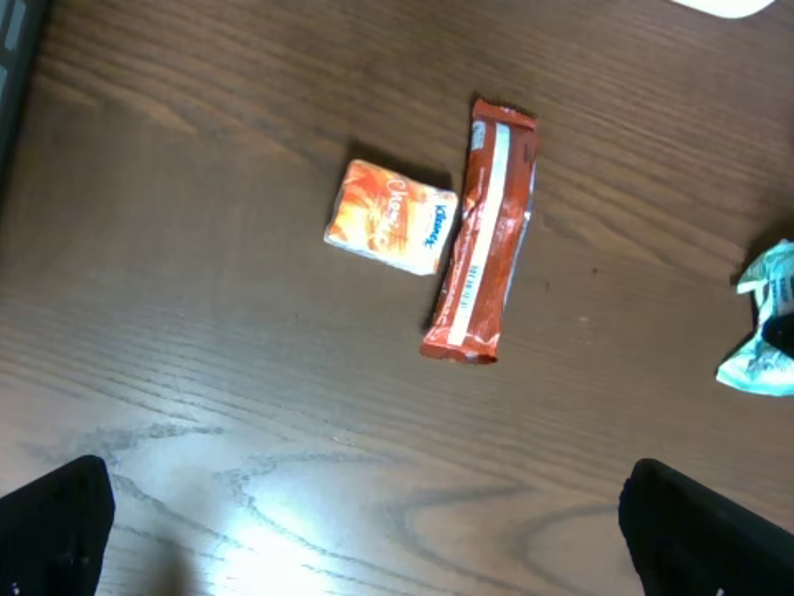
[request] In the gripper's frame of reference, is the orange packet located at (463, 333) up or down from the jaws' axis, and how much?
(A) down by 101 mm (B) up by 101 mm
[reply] (A) down by 101 mm
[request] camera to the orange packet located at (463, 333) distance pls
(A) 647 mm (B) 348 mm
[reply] (B) 348 mm
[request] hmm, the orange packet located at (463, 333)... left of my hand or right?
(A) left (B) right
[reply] (B) right
